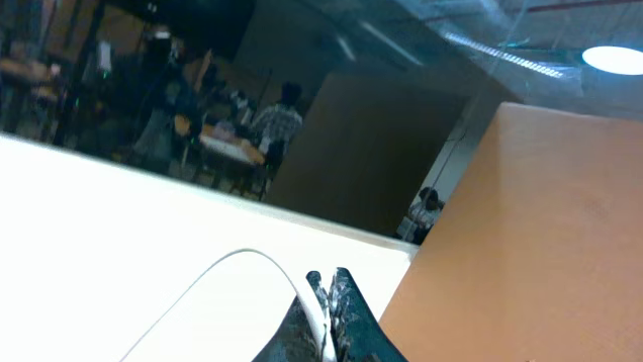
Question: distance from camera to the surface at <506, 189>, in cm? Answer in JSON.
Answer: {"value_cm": 64.5}

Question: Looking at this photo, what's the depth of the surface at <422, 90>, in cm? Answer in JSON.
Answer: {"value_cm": 148.7}

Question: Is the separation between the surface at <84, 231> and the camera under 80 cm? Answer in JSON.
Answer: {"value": true}

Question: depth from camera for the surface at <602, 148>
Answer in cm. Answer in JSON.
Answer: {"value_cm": 54.0}

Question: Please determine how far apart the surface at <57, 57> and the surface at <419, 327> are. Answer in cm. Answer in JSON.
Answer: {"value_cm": 133.2}

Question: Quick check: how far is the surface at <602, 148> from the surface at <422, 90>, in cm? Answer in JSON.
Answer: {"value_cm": 101.2}

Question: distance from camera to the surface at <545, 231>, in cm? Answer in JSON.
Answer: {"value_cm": 57.2}

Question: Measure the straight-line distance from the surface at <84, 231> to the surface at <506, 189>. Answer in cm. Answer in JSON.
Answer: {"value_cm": 73.4}

